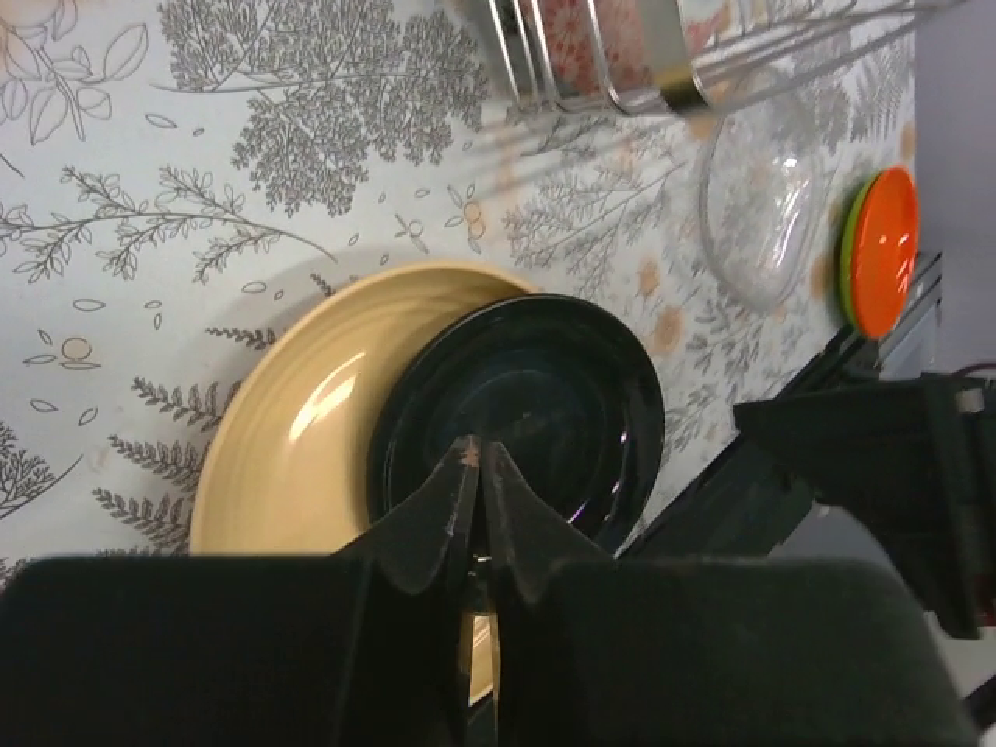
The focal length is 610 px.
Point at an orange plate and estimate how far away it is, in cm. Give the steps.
Location: (887, 249)
Edge pixels: (872, 336), (898, 167)
Apparent span = √((898 − 872)² + (336 − 167)²) = 171 px
Real span ≈ 15.0 cm
Distance from the camera = focal length × real span ÷ apparent span = 610 × 15.0 ÷ 171 = 53.5 cm
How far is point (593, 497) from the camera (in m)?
0.308
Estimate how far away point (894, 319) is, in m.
0.577
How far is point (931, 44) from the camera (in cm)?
59.6
